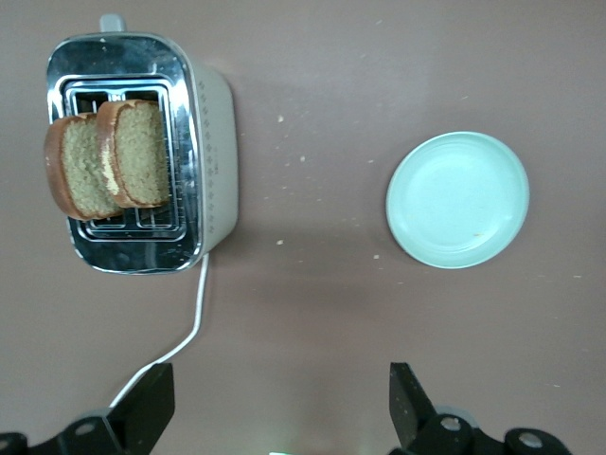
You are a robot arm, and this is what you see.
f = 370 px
Question: Find the depth of the blue plate.
Answer: 537 mm

Question: Measure the width of the blue plate from the image.
Answer: 203 mm

Question: Looking at this photo, what's the depth of the bread slice at pixel x=129, y=125?
Answer: 343 mm

Question: How far is the toaster at pixel x=115, y=63 located from the blue plate at pixel x=457, y=193?
Answer: 460 mm

